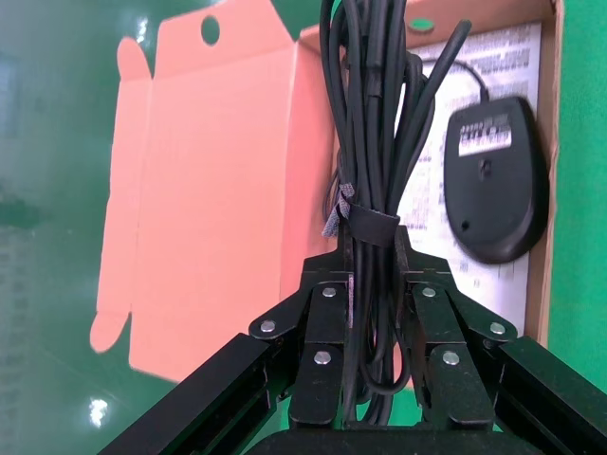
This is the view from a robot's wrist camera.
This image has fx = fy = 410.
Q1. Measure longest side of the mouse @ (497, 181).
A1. 0.09 m

